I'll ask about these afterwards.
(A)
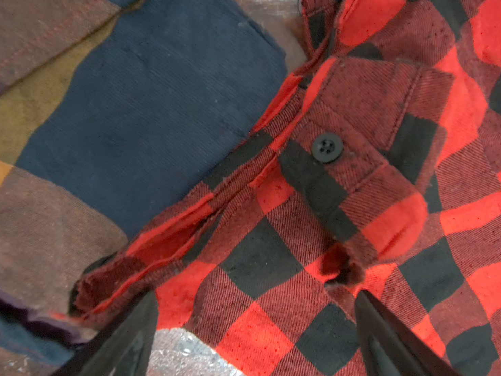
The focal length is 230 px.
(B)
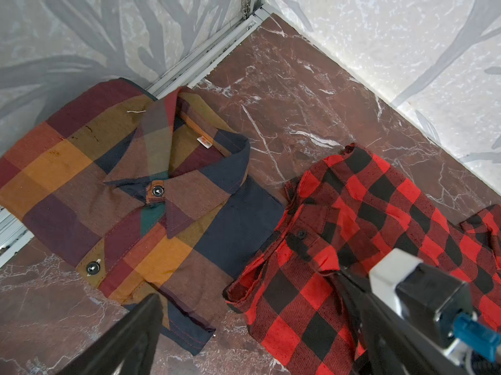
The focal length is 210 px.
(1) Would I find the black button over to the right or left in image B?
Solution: left
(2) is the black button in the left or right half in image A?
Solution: right
